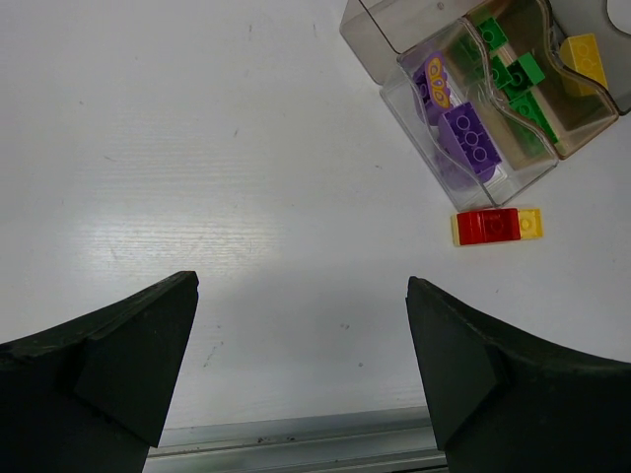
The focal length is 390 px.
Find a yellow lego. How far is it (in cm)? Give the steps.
Pixel: (530, 226)
Opposite edges: (530, 209), (530, 238)
Size in the image = 238 - 209 = 29 px
Real size ≈ 3.1 cm
Depth = focal length × real size / size in the image = 390 × 3.1 / 29 = 41.7 cm
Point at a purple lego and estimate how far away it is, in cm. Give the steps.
Pixel: (463, 135)
Opposite edges: (448, 111), (488, 180)
Size in the image = √((488 - 448)² + (180 - 111)²) = 80 px
Real size ≈ 7.6 cm
Depth = focal length × real size / size in the image = 390 × 7.6 / 80 = 37.0 cm
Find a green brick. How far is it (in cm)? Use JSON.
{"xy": [494, 36], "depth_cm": 39.2}
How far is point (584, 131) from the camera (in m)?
0.386
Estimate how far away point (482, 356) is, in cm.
8.2
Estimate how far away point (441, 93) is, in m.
0.368
